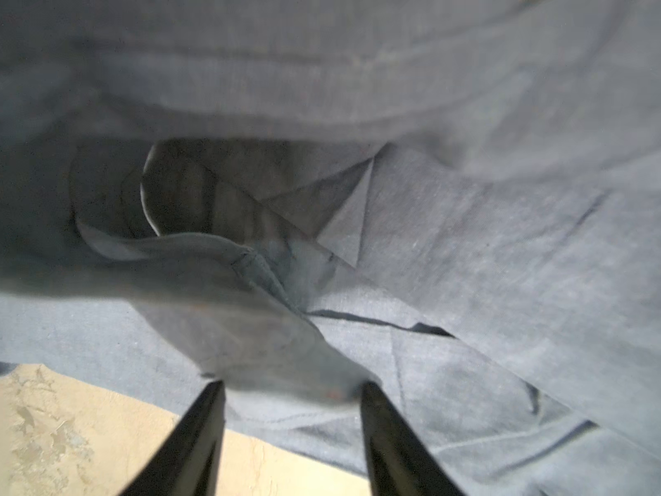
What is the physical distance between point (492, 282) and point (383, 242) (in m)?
0.04

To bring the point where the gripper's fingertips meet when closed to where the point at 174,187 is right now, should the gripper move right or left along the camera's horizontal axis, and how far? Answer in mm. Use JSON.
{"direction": "left", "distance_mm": 65}

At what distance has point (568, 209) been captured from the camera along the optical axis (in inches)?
4.47

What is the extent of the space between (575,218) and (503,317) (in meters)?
0.04

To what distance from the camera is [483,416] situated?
0.13m

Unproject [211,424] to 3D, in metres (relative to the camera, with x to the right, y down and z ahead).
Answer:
(-0.036, 0.049, 0.080)

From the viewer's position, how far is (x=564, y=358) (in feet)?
0.40

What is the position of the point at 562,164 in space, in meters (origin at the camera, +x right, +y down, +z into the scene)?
(0.080, -0.027, 0.109)

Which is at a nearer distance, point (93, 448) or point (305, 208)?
point (305, 208)

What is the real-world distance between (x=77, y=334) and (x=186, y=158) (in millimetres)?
138

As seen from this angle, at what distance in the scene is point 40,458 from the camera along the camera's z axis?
0.692 ft

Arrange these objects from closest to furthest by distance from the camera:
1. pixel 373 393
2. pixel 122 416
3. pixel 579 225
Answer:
pixel 373 393 → pixel 579 225 → pixel 122 416

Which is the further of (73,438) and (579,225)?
(73,438)

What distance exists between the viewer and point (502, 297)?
12.5cm

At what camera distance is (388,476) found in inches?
3.15

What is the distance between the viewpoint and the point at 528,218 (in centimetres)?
11.6

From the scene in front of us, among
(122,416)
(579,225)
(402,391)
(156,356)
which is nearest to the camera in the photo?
(579,225)

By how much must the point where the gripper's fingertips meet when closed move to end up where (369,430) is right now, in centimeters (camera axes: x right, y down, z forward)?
(2.6, 0.6, -0.2)

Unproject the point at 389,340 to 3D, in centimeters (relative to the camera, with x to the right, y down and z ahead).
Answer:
(2.6, 4.1, 13.7)

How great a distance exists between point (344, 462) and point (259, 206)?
13.0cm

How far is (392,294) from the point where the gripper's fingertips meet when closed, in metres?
0.06

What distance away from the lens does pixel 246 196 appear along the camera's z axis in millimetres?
129

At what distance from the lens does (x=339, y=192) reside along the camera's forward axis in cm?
12.4

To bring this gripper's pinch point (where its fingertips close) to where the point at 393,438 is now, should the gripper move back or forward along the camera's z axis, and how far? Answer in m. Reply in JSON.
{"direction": "back", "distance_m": 0.021}

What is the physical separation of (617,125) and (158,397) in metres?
0.24

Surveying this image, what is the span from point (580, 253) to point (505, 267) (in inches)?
0.91
